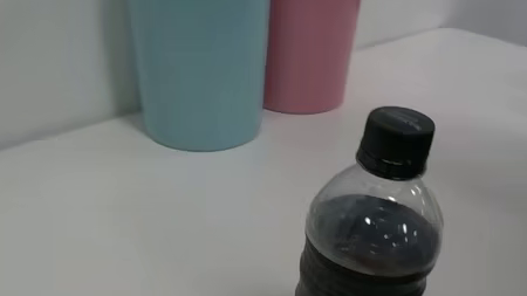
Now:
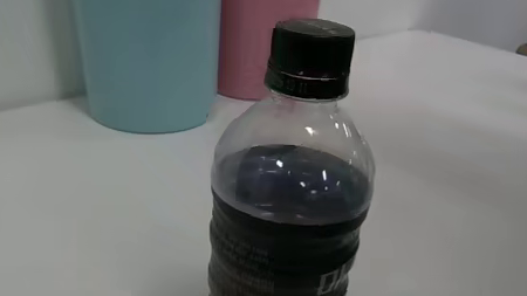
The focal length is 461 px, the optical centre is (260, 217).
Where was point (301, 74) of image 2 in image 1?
[392, 160]
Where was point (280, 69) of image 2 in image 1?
[374, 154]
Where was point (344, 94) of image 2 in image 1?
[422, 172]
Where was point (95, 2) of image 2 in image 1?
[157, 36]
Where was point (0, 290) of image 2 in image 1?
out of view
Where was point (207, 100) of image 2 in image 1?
[255, 116]
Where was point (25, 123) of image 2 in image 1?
[89, 143]
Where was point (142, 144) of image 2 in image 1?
[198, 163]
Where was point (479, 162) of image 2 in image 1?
[513, 173]
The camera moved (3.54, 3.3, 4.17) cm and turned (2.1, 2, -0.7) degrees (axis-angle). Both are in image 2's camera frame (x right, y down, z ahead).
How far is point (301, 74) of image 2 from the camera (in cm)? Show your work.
Match in image 1: (392, 160)
Lens distortion: small
Without the rotation = (392, 160) rotated by (-2.1, -2, 0.7) degrees = (375, 179)
Shift in y = 179 - 74 = 105 px
Pixels from centre = 179 - 217 = -38 px
Depth = (focal length * move down - pixels from centre * move ahead) / shift = (461 * 3.3 - (-38) * 4.17) / 105 = (1521.3 - (-158.46)) / 105 = 1679.76 / 105 = 16.0 cm
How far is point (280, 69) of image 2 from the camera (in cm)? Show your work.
Match in image 1: (374, 154)
Lens distortion: small
Without the rotation = (374, 154) rotated by (-2.1, -2, 0.7) degrees = (357, 173)
Shift in y = 173 - 69 = 104 px
Pixels from centre = 173 - 217 = -44 px
Depth = (focal length * move down - pixels from centre * move ahead) / shift = (461 * 3.3 - (-44) * 4.17) / 104 = (1521.3 - (-183.48)) / 104 = 1704.78 / 104 = 16.4 cm
